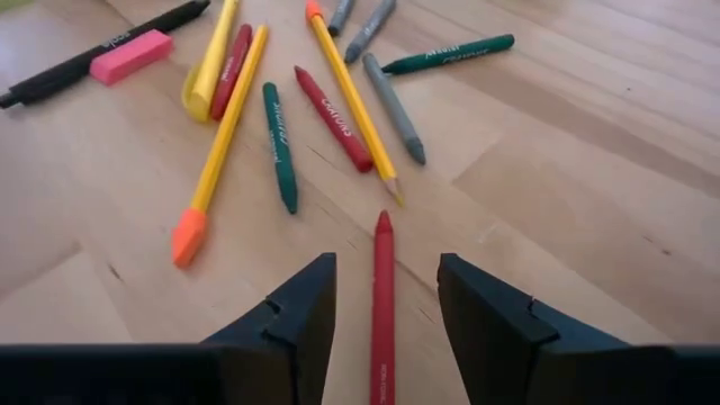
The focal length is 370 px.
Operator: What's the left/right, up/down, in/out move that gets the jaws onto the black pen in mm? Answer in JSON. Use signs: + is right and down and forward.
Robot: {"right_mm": -170, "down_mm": -66, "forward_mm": 148}
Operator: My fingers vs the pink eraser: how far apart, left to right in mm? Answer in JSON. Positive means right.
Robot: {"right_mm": -149}
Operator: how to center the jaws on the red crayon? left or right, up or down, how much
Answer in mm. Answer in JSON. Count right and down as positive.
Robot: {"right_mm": -1, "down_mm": 25}
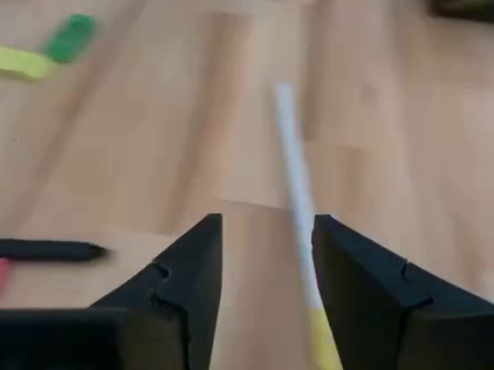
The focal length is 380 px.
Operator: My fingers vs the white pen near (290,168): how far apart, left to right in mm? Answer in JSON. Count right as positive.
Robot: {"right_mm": 20}
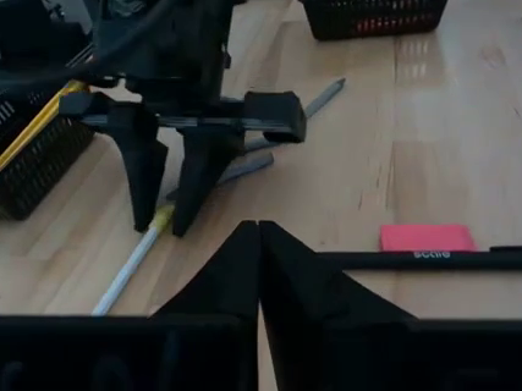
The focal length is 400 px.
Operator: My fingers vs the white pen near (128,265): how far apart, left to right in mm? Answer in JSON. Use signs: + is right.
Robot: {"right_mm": -76}
